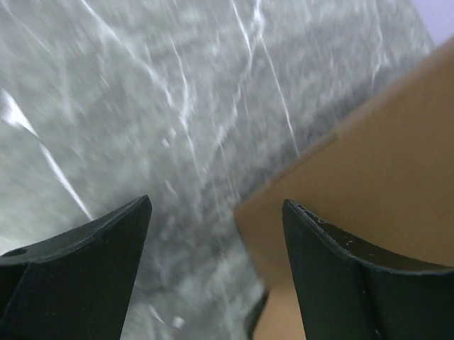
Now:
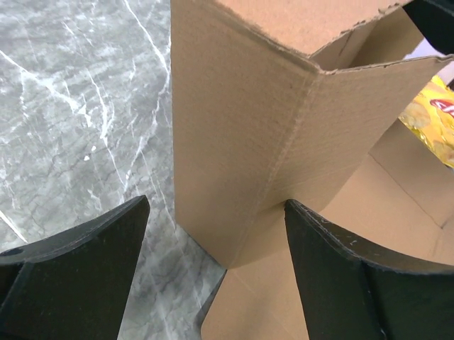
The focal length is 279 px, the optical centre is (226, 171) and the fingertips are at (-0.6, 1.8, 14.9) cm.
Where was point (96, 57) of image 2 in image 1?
[181, 22]
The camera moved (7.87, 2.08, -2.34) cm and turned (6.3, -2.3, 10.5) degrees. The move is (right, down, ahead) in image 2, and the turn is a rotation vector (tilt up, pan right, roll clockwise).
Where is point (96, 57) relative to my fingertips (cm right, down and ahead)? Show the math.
In image 1: (181, 22)
Lens distortion: small
Corrected for the turn = (181, 22) rotated by (-6.3, 2.3, -10.5) degrees = (172, 69)
Disparity in x = 172 - 96 = 76 px
Pixels from centre = 172 - 226 = -54 px
Depth = (focal length × move right - pixels from centre × move ahead) / disparity = (279 × 7.87 - (-54) × (-2.34)) / 76 = (2195.73 - 126.36) / 76 = 2069.37 / 76 = 27.2 cm
Right of the camera ≈ -12.8 cm
Down from the camera ≈ -11.4 cm
Offset = (right, down, depth) - fingertips = (-12.8, -11.4, 27.2) - (-0.6, 1.8, 14.9) = (-12.2, -13.2, 12.3) cm
Between the fingers? no
